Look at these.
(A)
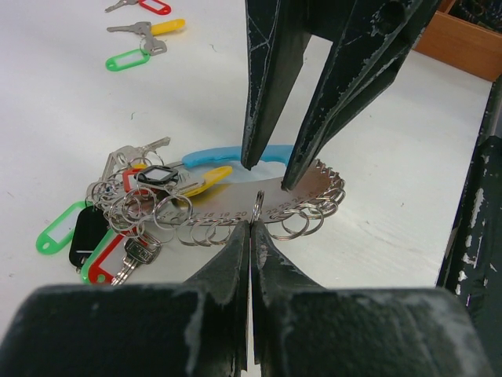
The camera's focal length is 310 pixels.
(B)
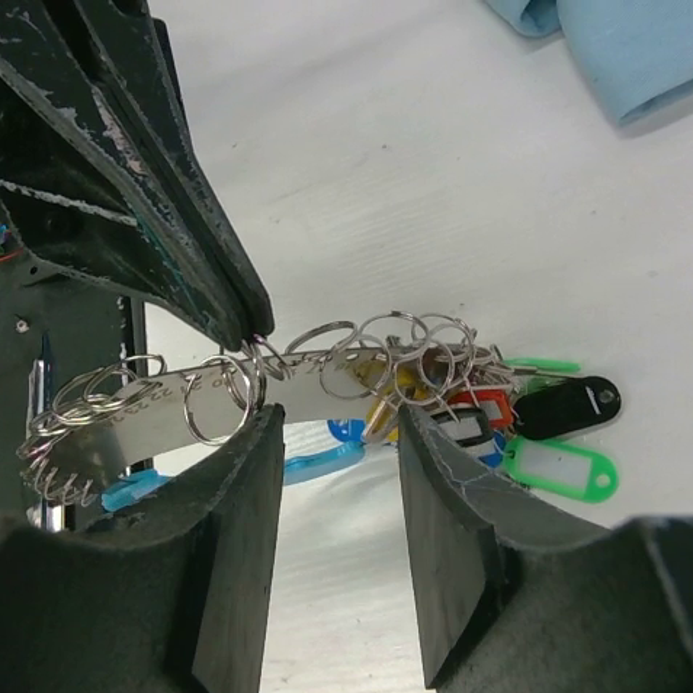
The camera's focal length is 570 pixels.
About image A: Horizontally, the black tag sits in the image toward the left.
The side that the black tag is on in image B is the right.
